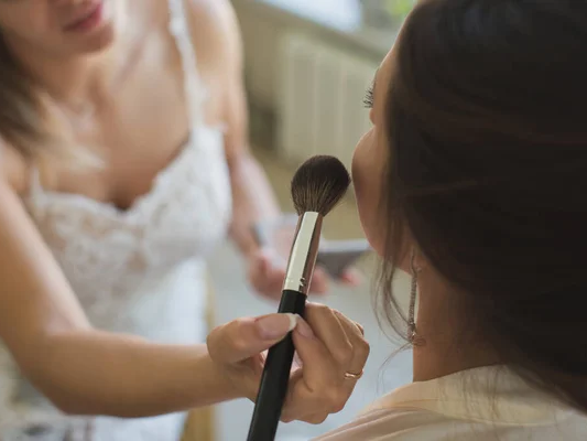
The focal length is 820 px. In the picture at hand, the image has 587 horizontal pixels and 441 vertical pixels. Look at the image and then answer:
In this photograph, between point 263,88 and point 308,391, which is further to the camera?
point 263,88

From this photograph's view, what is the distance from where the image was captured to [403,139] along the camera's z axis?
50 cm

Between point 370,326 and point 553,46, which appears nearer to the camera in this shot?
point 553,46

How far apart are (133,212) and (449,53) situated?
0.57 meters

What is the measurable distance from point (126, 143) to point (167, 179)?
73 mm

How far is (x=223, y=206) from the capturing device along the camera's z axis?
105 cm

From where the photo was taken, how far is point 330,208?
22.0 inches

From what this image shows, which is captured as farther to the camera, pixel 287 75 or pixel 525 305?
pixel 287 75

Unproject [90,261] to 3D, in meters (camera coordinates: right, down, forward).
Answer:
(-0.23, 0.05, 0.94)

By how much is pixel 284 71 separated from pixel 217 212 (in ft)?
3.65

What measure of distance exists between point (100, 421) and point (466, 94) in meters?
0.66

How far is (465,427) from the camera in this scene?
535 mm

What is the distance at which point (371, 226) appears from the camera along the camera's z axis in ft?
1.87

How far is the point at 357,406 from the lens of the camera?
99 centimetres

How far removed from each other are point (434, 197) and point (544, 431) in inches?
6.8

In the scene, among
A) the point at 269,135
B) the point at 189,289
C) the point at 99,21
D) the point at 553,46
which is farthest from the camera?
the point at 269,135

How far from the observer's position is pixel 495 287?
1.61ft

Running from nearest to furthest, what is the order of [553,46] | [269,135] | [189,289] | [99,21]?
1. [553,46]
2. [99,21]
3. [189,289]
4. [269,135]

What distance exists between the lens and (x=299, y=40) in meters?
2.03

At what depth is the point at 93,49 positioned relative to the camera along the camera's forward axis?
2.77ft

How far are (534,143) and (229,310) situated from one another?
148 cm

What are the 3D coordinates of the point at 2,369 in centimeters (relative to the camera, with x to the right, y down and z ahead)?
(-34, 17, 95)

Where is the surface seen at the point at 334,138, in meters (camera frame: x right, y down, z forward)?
(0.10, -0.20, 2.01)
